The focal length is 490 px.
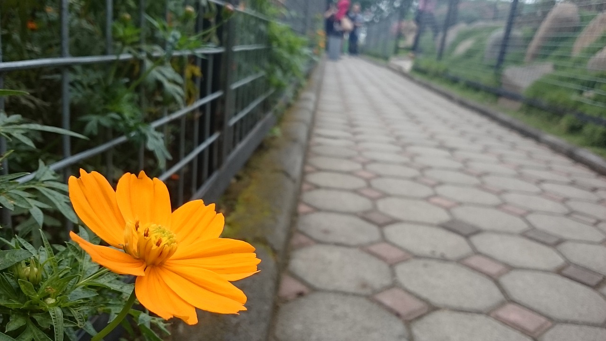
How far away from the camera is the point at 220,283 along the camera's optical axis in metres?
0.55

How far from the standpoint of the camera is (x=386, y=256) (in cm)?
184

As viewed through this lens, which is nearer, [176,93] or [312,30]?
[176,93]

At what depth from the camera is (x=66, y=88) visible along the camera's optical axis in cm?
90

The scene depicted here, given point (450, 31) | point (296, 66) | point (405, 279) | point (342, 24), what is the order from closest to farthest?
point (405, 279) < point (296, 66) < point (450, 31) < point (342, 24)

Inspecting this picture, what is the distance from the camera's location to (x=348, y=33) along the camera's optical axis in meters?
18.5

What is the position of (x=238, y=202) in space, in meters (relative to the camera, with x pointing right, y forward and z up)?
(-0.26, 1.97, -0.13)

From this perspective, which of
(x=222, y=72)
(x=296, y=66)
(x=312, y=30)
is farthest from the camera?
(x=312, y=30)

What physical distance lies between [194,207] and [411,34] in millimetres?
20021

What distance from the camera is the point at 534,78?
587 centimetres

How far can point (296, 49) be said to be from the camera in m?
3.61

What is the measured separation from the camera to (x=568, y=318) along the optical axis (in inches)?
58.9

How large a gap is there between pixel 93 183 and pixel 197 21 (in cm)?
124

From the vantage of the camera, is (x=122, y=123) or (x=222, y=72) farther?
(x=222, y=72)

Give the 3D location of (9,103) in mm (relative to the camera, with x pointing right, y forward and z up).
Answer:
(-726, 1209, 166)

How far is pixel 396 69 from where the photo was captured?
543 inches

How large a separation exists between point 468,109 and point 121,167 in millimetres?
5895

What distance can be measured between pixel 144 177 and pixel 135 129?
1.70ft

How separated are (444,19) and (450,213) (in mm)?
9277

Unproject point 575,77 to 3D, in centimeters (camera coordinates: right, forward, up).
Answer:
(272, 486, 93)

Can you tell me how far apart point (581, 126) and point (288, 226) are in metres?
3.73

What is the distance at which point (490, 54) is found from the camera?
795cm

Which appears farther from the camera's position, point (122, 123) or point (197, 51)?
point (197, 51)
